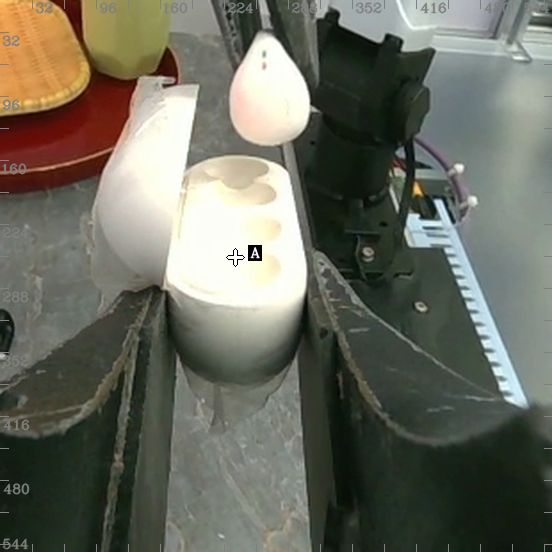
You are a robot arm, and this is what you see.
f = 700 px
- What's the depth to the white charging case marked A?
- 11.9 cm
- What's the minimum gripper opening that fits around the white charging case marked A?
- 2.3 cm
